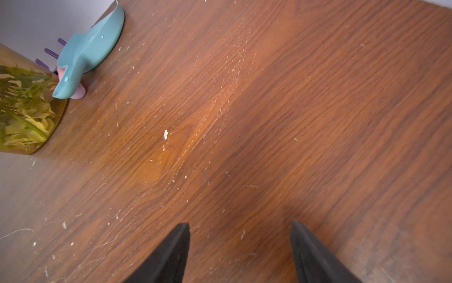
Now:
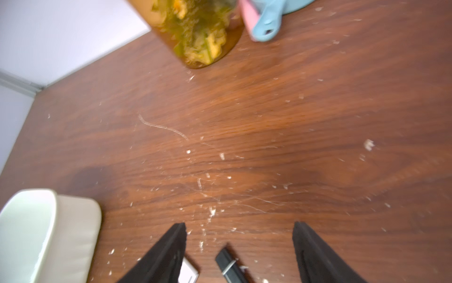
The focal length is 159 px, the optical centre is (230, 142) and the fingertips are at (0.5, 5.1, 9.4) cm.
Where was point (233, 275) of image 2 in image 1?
out of view
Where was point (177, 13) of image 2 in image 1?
out of view
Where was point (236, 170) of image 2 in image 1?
[76, 231]
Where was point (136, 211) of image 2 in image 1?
out of view
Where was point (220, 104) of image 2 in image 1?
[59, 172]
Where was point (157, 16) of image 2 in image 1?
out of view
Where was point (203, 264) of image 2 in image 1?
out of view
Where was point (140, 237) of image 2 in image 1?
out of view
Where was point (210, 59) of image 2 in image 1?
[44, 135]
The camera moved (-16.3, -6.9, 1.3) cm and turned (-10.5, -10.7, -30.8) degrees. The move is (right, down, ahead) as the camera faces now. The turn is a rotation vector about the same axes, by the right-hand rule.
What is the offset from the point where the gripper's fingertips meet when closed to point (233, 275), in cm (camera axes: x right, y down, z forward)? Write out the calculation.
Match in image 1: out of view, so can't triangulate
Depth by eye ≈ 16.6 cm
Right of the camera ≈ 0.2 cm
Down from the camera ≈ 13.0 cm
Offset = (right, down, depth) − fingertips = (0.2, 13.0, 16.6) − (0.5, 5.1, 9.4) = (-0.3, 7.9, 7.2) cm
Between the fingers? no
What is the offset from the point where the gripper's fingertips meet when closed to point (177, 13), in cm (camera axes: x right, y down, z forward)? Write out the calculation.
Match in image 1: out of view, so can't triangulate
Depth by eye ≈ 20.4 cm
Right of the camera ≈ -7.0 cm
Down from the camera ≈ -15.5 cm
Offset = (right, down, depth) − fingertips = (-7.0, -15.5, 20.4) − (0.5, 5.1, 9.4) = (-7.5, -20.6, 11.0) cm
Between the fingers? no
